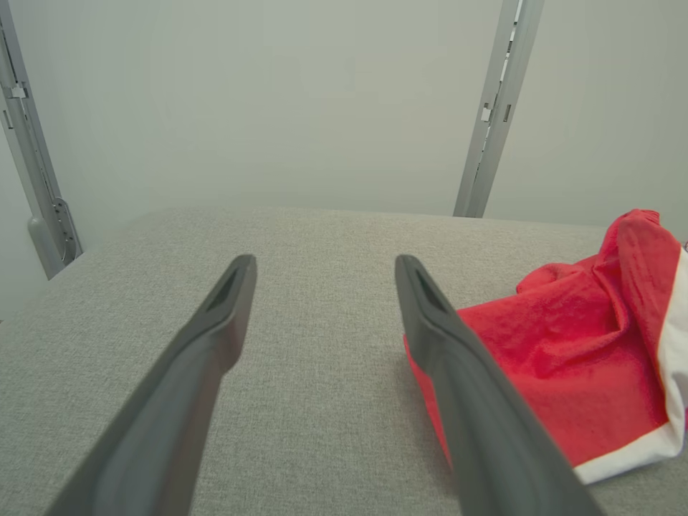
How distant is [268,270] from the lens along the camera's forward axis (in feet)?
1.16

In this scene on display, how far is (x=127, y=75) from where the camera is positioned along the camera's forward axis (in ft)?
2.14

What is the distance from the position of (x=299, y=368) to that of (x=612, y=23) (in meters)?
0.85

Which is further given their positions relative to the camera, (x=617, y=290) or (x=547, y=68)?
(x=547, y=68)

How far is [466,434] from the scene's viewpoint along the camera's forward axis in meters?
0.07

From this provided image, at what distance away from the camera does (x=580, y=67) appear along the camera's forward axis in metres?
0.70

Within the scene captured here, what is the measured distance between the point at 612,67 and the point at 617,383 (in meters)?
0.75

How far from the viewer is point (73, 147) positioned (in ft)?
2.36

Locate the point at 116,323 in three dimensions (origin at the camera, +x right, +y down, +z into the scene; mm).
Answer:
(-193, 56, 278)

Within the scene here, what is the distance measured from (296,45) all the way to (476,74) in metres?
0.36

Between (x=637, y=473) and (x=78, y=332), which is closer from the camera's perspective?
(x=637, y=473)

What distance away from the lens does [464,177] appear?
0.81 m

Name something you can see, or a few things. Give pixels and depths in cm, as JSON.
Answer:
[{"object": "garment", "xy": [575, 350], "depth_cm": 24.6}]

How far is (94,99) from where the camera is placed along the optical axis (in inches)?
26.42

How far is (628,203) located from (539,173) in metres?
0.24

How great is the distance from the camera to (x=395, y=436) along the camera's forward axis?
0.732 feet

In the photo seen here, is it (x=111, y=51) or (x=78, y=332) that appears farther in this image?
(x=111, y=51)

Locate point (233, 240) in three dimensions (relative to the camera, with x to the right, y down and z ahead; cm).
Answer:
(-13.1, -2.1, 40.5)
